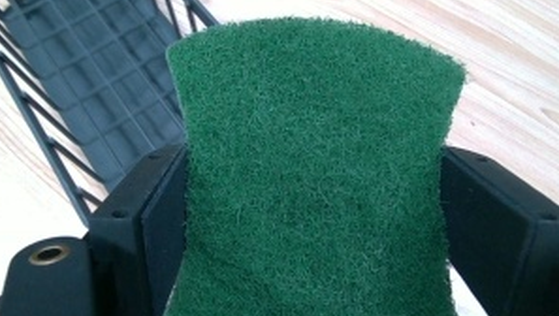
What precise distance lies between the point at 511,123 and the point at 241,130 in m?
0.255

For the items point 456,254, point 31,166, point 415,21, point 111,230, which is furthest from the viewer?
point 415,21

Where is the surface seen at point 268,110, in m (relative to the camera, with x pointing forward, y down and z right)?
(0.089, -0.010, -0.002)

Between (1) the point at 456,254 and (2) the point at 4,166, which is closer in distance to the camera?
(1) the point at 456,254

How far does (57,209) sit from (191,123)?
20.8 cm

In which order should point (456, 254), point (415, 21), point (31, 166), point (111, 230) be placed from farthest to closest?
point (415, 21) > point (31, 166) > point (456, 254) > point (111, 230)

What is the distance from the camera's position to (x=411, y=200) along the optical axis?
8.6cm

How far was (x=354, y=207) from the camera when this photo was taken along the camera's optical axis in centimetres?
8.4

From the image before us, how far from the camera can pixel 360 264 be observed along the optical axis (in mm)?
81

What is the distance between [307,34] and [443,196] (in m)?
0.047

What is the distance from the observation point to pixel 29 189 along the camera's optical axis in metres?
0.263

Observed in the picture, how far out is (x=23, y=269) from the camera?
0.062 metres

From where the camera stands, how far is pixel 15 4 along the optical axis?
0.925 ft

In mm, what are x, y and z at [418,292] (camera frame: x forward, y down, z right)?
(82, 27, 28)

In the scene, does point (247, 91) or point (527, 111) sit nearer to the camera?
point (247, 91)

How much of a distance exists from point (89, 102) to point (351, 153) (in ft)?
0.800

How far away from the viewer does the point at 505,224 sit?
7.3 cm

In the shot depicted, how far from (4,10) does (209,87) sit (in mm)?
292

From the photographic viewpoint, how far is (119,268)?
2.71 inches

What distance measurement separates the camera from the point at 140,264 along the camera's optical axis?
0.069 meters

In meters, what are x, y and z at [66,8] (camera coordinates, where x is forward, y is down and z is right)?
(0.303, -0.111, -0.158)

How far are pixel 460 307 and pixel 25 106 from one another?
247mm
